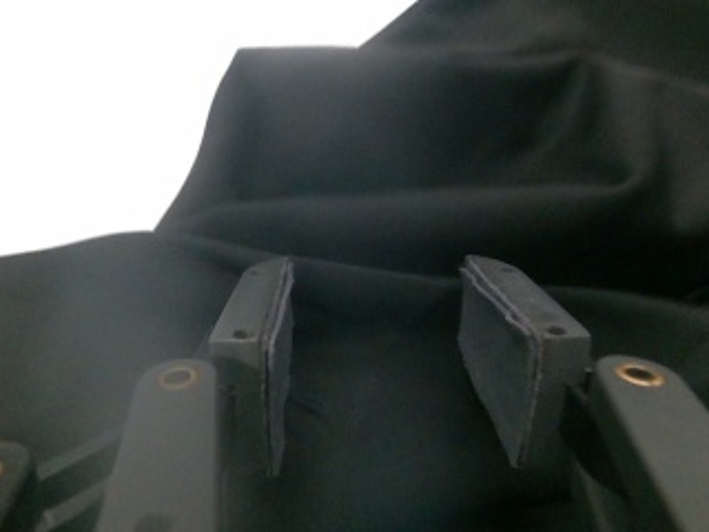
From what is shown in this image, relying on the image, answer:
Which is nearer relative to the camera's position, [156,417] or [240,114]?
[156,417]

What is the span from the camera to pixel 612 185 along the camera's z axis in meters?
0.148

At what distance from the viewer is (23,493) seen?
0.171 ft

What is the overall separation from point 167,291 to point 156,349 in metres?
0.018

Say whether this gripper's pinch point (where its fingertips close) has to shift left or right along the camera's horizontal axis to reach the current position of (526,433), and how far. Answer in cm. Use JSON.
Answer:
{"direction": "right", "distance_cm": 2.3}

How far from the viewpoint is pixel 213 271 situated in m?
0.143

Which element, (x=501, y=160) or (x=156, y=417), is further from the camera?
(x=501, y=160)

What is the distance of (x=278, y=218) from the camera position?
0.479 ft

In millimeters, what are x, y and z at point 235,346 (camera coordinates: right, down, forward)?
(-18, 12, 71)

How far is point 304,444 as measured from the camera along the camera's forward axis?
11.2cm

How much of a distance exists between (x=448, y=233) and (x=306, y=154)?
0.184ft

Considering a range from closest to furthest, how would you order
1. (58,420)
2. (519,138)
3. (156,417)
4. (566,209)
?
(156,417) < (58,420) < (566,209) < (519,138)

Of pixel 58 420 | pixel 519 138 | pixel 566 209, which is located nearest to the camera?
pixel 58 420

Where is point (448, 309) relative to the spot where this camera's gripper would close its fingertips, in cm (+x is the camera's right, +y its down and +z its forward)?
(2.2, 0.6, 2.3)

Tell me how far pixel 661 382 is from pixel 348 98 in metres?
0.131

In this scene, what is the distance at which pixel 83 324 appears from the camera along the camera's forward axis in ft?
0.433

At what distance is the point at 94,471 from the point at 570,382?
0.068 m

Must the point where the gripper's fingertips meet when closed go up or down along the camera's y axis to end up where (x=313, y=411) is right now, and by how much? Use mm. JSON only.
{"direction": "down", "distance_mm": 30}

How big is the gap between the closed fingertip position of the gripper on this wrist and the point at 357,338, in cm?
3.1

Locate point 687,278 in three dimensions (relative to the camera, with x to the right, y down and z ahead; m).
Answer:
(0.098, 0.004, 0.145)

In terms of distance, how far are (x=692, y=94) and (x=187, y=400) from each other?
0.194 meters

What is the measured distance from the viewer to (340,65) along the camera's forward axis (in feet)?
0.559

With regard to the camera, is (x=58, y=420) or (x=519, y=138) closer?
(x=58, y=420)

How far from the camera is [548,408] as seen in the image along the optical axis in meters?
0.074

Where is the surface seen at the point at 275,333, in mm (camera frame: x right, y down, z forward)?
(-12, 11, 76)

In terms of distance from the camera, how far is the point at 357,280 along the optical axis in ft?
0.444

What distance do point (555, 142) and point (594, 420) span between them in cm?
12.2
